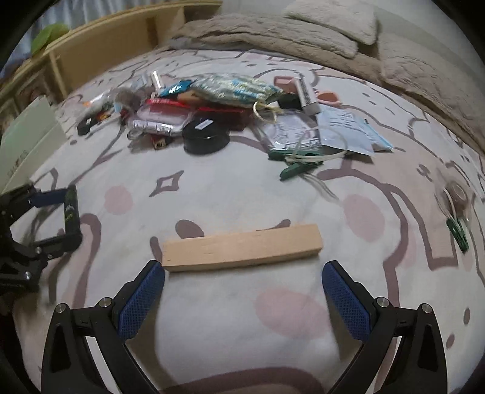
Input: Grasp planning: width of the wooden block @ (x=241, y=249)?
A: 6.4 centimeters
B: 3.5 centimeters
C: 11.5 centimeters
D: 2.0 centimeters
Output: D
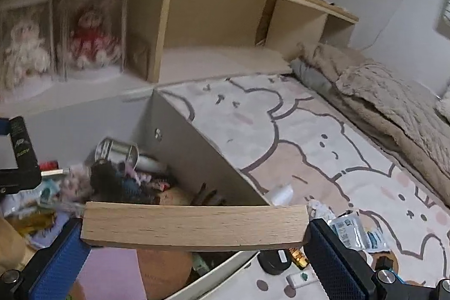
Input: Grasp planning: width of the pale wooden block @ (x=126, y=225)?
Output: 1.8 centimeters
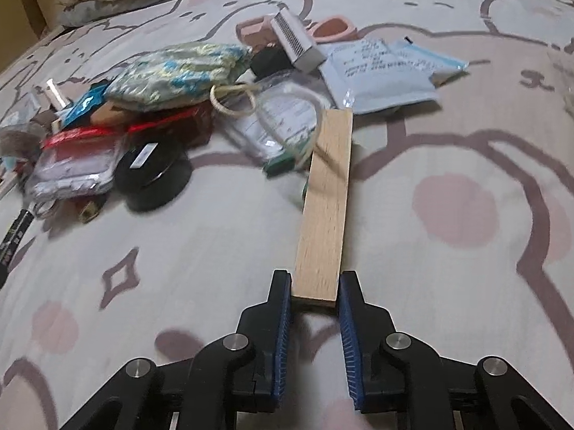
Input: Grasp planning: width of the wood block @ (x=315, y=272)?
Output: 1.7 centimeters
